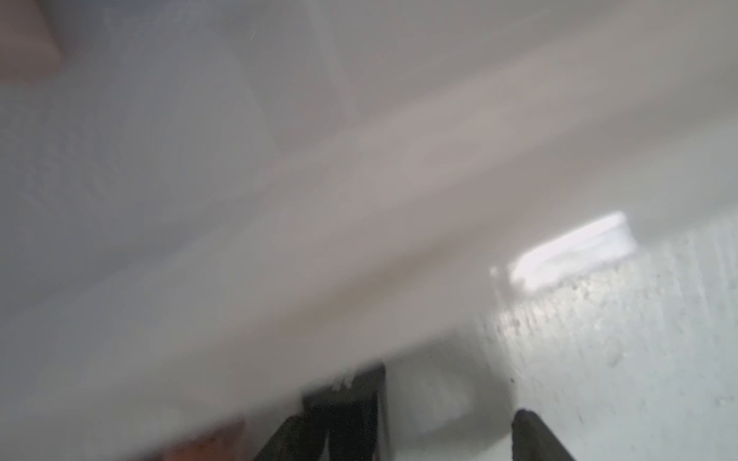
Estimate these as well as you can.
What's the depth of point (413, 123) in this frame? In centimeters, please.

8.3 cm from the camera.

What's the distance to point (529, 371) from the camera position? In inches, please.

Approximately 3.9 in.

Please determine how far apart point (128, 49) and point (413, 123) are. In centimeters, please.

Roughly 6.5 cm.

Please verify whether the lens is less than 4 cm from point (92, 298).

No

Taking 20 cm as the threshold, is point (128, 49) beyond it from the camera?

No

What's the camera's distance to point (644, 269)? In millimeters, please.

Close to 90 mm.

